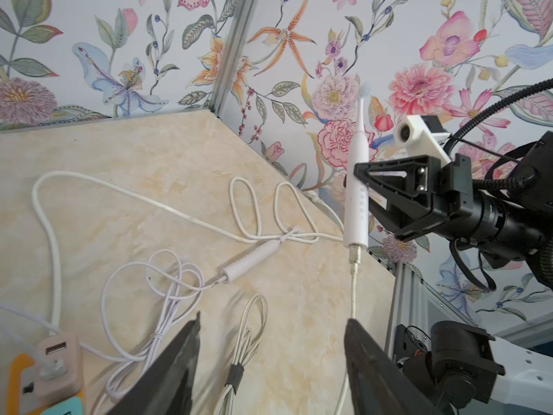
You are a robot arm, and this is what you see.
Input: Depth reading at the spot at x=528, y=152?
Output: 23.2 centimetres
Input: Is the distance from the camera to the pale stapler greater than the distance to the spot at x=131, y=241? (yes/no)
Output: not in frame
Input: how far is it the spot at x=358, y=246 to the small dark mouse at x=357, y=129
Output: no small dark mouse in view
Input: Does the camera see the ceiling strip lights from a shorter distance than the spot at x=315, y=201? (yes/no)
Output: not visible
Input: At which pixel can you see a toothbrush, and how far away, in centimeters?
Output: x=354, y=201, 24.6 centimetres
